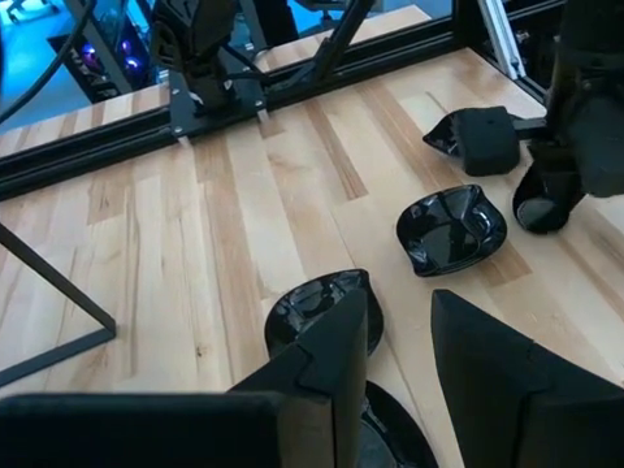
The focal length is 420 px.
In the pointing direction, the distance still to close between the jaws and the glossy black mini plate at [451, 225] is 24.7 centimeters.
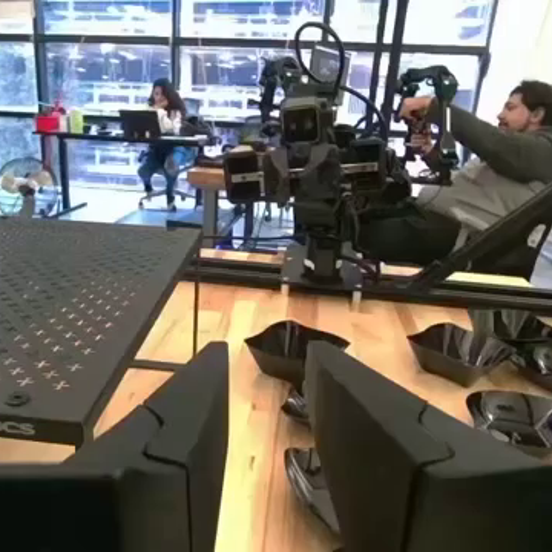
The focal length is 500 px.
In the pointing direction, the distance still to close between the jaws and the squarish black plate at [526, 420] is 27.2 centimeters.
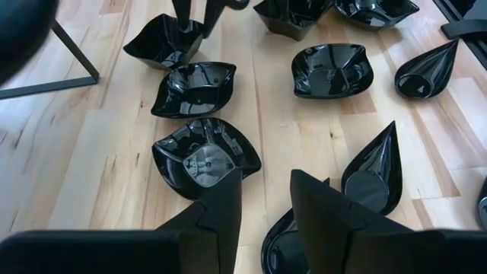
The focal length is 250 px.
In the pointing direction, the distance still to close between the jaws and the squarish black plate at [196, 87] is 19.8 centimeters.
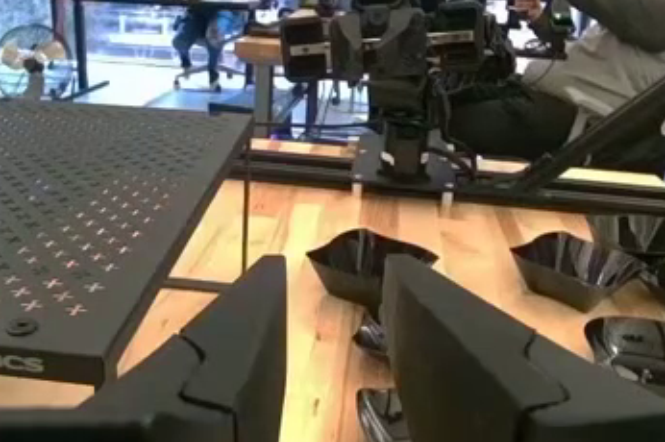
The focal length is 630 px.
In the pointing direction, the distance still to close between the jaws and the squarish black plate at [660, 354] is 27.2 centimeters.
